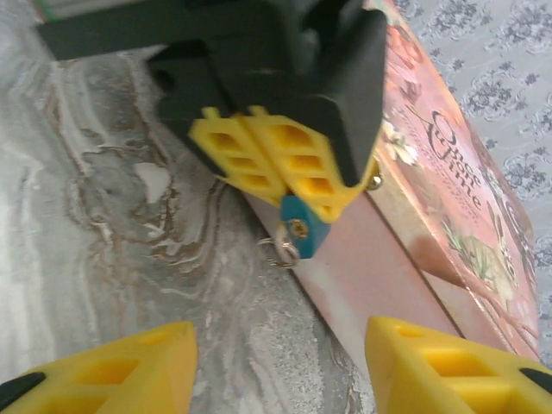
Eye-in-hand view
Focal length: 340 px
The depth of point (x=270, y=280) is 8.3 inches.
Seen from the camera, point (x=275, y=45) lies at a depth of 2.4 inches.
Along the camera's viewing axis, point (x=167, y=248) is 6.6 inches out.
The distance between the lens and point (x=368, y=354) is 3.6 inches.
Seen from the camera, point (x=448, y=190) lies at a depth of 6.7 inches.
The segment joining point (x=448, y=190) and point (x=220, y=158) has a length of 4.8 inches.
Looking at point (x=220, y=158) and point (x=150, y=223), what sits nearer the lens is point (x=220, y=158).
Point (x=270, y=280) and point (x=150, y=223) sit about 3.3 inches from each other.
